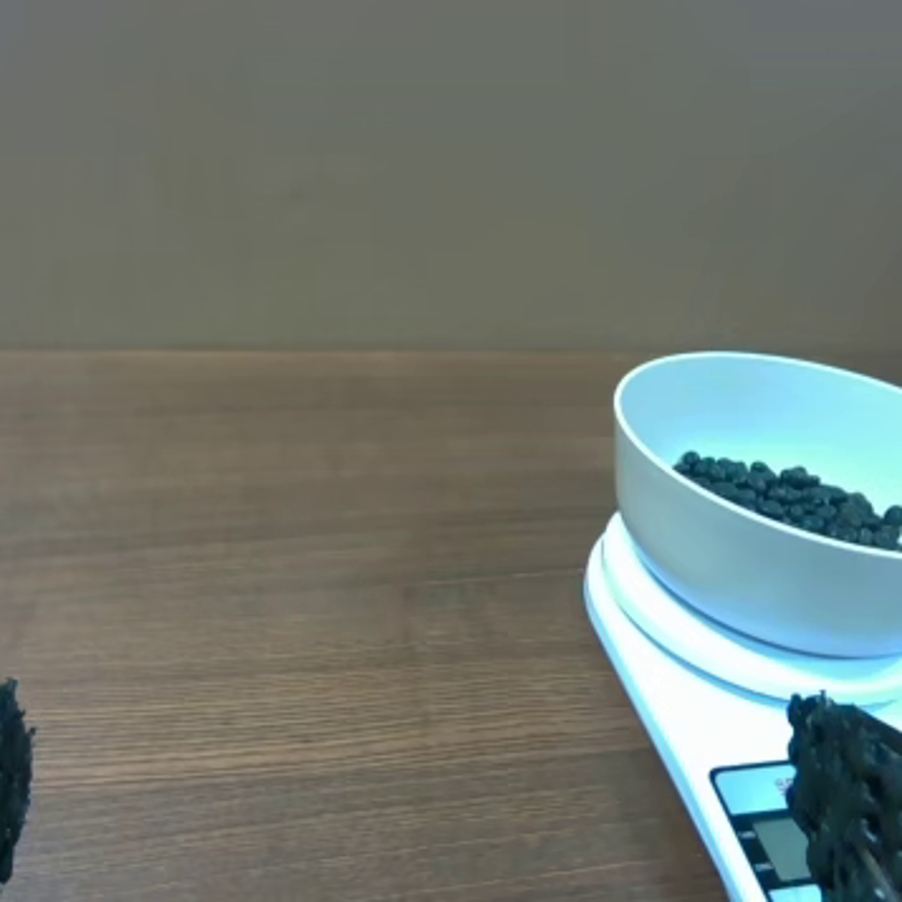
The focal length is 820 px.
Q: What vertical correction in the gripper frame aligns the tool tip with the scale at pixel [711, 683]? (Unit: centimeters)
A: down: 14.4
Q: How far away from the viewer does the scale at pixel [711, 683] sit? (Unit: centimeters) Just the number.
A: 31.1
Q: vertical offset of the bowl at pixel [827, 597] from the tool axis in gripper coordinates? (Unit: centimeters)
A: down: 9.1
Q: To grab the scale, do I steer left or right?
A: right
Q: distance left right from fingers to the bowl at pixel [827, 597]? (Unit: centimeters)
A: right: 13.2
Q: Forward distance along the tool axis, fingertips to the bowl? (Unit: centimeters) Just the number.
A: 15.1
